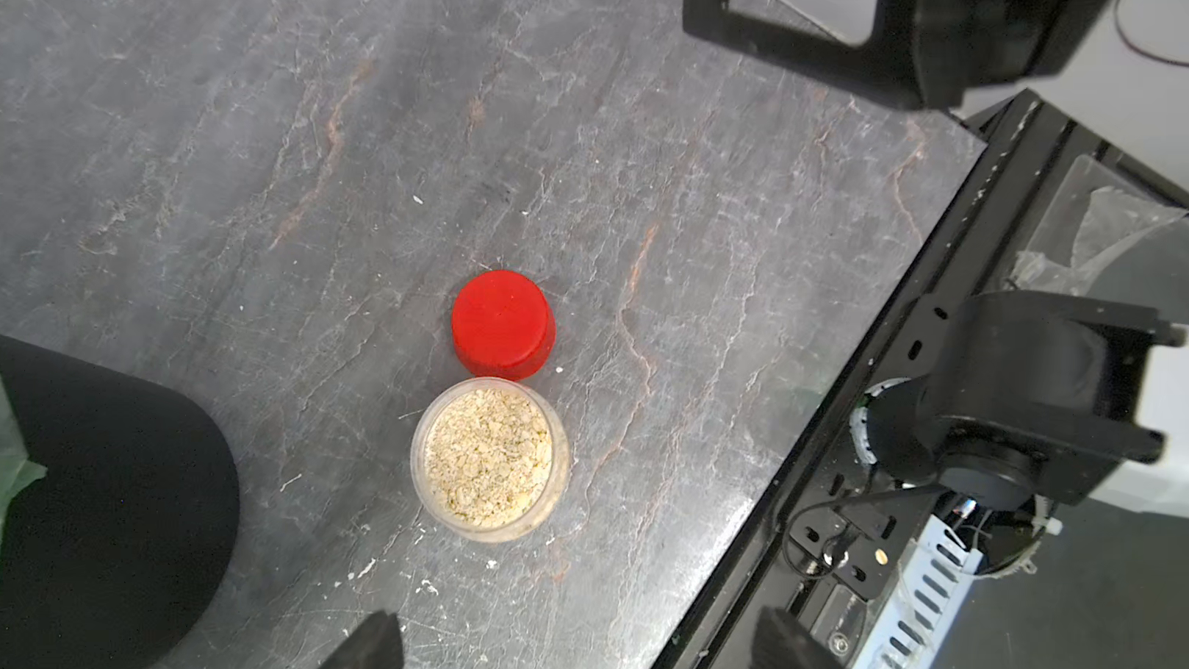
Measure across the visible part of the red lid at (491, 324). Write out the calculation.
True size ≈ 6.8 cm
Edges: (452, 324), (555, 324)
Size in the image = 555 - 452 = 103 px
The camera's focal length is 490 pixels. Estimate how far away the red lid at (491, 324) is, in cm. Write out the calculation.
Distance from the camera = focal length * true size / size in the image = 490 * 6.8 / 103 = 32.3 cm
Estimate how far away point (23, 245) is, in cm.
35.7
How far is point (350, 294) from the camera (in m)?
0.357
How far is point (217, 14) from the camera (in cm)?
41.1
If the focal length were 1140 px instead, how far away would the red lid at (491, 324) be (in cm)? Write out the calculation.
Distance from the camera = focal length * true size / size in the image = 1140 * 6.8 / 103 = 75.3 cm
